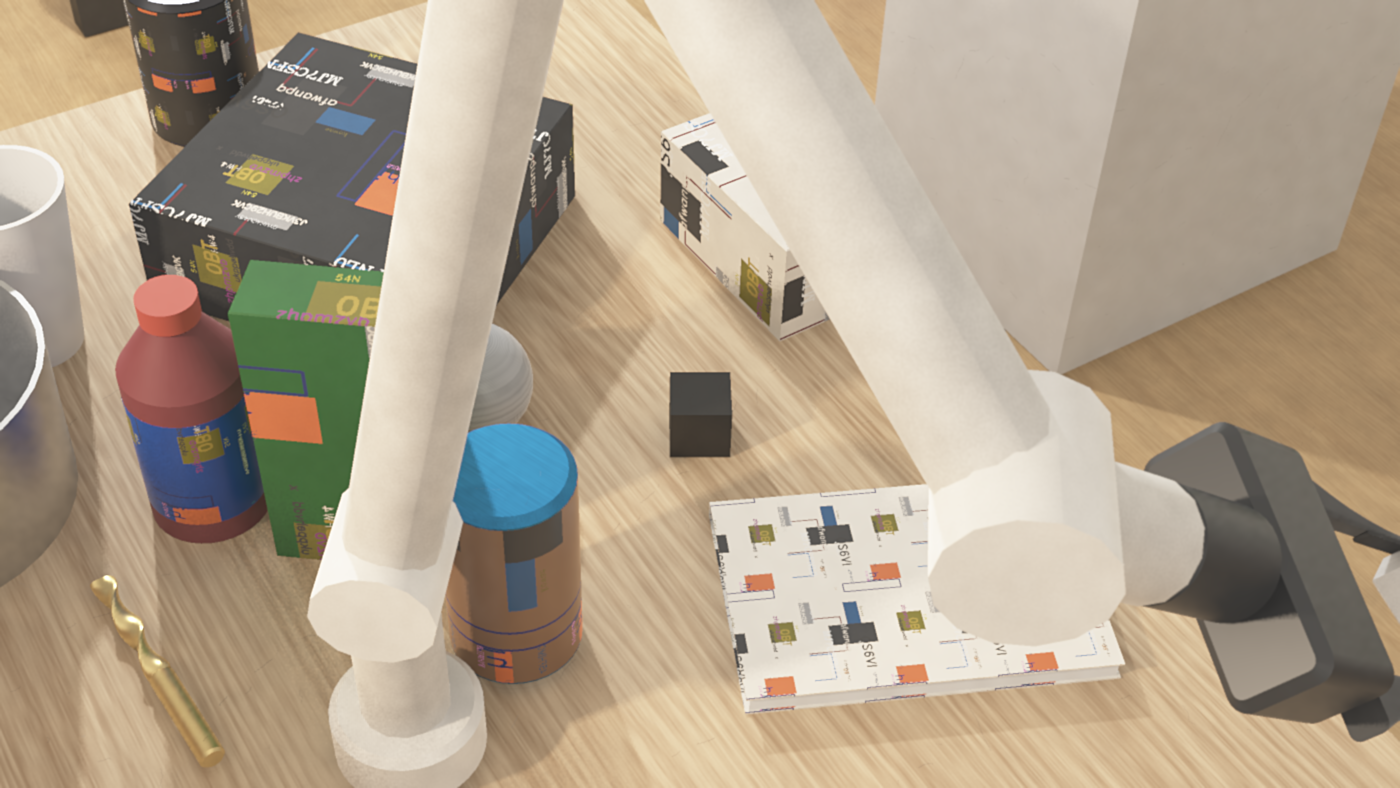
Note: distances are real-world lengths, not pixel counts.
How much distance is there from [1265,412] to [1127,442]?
0.193 meters

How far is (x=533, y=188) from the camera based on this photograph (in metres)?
1.122

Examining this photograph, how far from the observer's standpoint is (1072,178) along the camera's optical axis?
2.231 meters

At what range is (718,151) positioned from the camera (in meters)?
1.117

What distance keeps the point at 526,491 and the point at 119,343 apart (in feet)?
1.175

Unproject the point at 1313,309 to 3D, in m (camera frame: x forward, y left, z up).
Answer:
(2.523, -0.820, 0.113)

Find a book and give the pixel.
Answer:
(862, 608)

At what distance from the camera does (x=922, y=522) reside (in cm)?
99.0

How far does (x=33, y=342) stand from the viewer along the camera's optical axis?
3.234ft

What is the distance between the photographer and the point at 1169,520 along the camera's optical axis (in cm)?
56.7

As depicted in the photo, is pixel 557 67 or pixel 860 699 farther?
pixel 557 67

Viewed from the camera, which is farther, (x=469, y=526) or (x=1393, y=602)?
(x=469, y=526)

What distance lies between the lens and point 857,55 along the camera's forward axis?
2917mm

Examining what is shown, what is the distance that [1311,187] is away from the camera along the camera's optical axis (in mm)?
2463

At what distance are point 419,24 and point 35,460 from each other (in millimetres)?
502

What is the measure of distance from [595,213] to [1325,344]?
61.64 inches

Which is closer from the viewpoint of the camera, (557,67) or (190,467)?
(190,467)

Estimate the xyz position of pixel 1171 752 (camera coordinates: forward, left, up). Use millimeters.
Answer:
(906, -226, -172)
